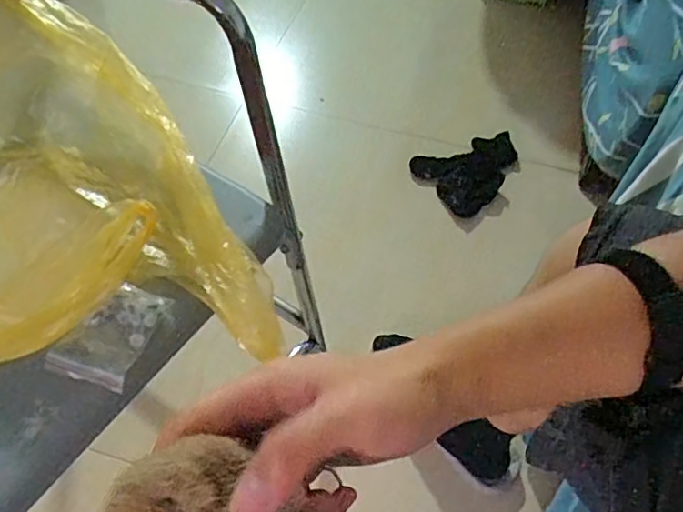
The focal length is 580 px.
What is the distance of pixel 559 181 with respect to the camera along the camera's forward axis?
3.892 ft

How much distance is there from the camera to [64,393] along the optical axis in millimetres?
463

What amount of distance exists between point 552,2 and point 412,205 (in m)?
0.68

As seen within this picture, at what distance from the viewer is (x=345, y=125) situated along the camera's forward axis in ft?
3.89

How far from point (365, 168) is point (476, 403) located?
84.7cm

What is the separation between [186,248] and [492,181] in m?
0.78

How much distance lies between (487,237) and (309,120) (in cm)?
42.2

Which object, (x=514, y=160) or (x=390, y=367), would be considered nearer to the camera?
(x=390, y=367)

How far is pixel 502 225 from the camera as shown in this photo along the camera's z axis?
110.0 centimetres

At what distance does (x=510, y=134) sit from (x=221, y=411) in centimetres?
108.6

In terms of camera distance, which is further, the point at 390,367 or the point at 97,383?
the point at 97,383

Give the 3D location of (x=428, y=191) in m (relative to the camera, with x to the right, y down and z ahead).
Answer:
(0.169, -0.125, 1.128)

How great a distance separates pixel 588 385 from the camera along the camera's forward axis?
1.034ft

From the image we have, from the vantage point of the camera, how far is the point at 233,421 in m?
0.26

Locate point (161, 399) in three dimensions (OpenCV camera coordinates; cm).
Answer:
(-26.9, 21.5, 87.0)

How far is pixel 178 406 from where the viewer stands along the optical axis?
876 millimetres

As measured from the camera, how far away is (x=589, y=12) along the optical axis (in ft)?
3.99

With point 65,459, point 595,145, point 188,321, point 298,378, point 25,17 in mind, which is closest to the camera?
point 298,378

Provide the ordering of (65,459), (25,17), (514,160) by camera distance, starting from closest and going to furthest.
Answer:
(65,459) < (25,17) < (514,160)

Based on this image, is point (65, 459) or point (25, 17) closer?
point (65, 459)

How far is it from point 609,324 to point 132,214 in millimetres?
390

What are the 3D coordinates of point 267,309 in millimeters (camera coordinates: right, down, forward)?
(-62, 45, 492)

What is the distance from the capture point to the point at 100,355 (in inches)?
18.63
